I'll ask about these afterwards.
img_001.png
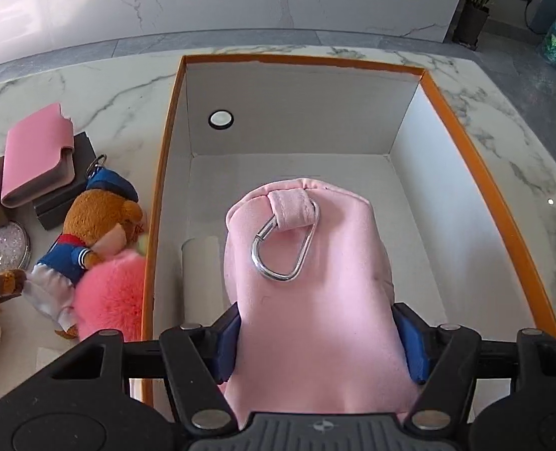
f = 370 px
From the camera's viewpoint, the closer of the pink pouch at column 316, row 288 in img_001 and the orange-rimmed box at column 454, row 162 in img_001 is the pink pouch.
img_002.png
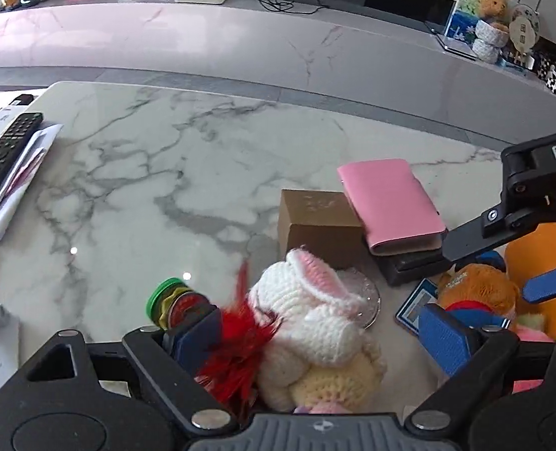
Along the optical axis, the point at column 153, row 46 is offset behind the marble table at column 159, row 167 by 95.8cm.
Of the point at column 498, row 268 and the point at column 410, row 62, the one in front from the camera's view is the point at column 498, row 268.
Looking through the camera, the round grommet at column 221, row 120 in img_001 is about 32.3cm away.
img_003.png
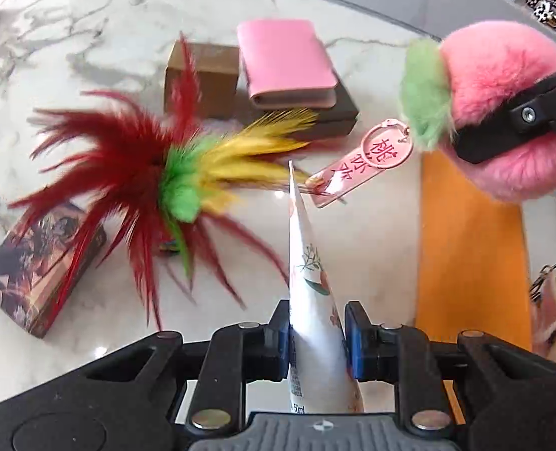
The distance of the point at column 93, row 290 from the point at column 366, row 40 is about 45.9cm.
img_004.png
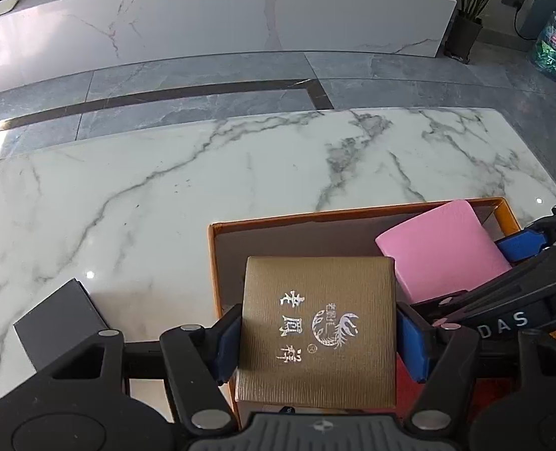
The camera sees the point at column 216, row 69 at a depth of 119.3cm.
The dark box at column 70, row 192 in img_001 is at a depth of 29.0cm.
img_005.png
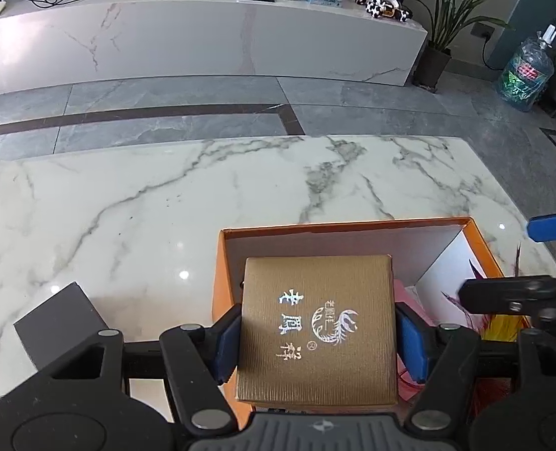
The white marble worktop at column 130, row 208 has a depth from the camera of 37.4cm.
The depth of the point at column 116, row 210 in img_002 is 34.3cm.
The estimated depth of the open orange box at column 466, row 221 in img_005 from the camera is 29.2cm.
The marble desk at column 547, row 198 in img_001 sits 38.0cm from the camera.
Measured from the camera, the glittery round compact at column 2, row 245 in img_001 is 27.3cm away.
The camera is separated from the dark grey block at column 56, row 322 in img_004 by 24.1cm.
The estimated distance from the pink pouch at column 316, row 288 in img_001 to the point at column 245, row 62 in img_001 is 21.1cm.
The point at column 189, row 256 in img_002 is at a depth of 31.8cm.
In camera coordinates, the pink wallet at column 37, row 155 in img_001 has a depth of 27.9cm.
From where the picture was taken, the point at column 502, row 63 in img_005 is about 189.4cm away.
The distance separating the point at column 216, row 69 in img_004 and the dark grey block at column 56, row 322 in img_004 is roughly 112.7cm.
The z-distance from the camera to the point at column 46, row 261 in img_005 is 31.4cm.
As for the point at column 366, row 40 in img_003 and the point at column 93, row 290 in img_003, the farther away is the point at column 366, row 40 in img_003.
